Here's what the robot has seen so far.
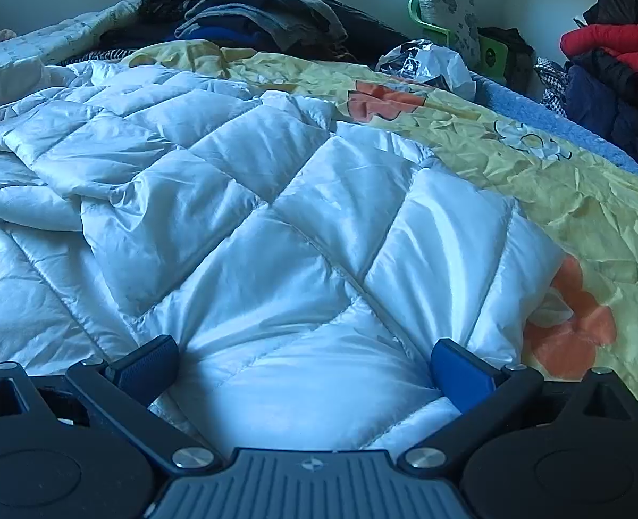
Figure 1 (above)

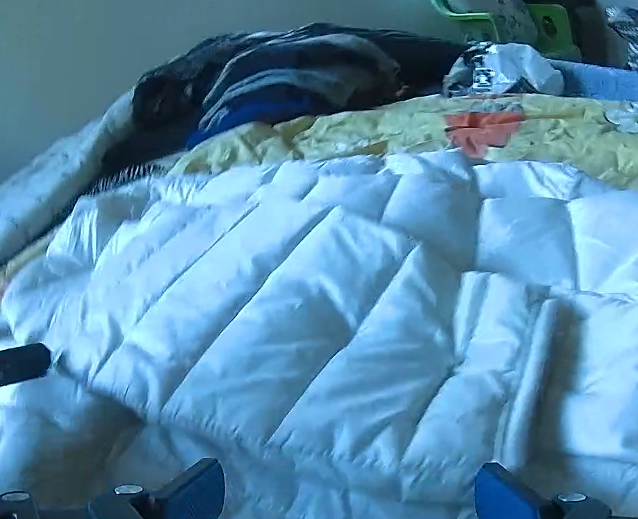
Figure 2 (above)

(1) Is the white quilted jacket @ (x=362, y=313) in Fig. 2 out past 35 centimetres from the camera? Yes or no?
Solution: No
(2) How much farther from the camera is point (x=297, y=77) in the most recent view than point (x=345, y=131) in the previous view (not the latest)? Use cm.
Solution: 41.7
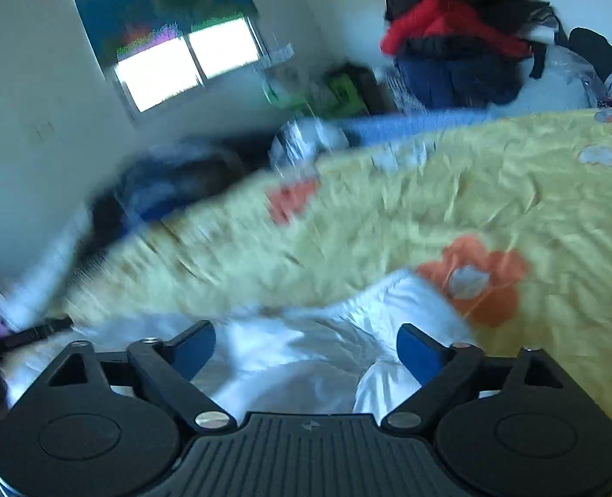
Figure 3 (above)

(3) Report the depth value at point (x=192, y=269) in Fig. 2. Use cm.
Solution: 27.5
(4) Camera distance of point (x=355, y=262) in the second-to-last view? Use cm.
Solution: 24.3
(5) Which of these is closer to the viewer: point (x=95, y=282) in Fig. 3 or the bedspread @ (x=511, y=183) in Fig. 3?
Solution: bedspread @ (x=511, y=183) in Fig. 3
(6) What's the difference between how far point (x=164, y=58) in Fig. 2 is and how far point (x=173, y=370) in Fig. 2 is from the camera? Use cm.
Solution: 166.4
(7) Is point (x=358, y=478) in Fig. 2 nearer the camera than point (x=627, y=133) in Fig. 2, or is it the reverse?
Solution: point (x=358, y=478) in Fig. 2
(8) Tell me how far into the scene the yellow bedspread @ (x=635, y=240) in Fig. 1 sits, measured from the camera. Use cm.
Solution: 25.7
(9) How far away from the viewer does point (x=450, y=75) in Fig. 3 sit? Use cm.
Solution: 105.7
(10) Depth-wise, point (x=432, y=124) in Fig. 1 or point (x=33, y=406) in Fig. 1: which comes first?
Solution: point (x=33, y=406) in Fig. 1
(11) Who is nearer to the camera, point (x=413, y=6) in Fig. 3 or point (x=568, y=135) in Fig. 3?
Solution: point (x=568, y=135) in Fig. 3
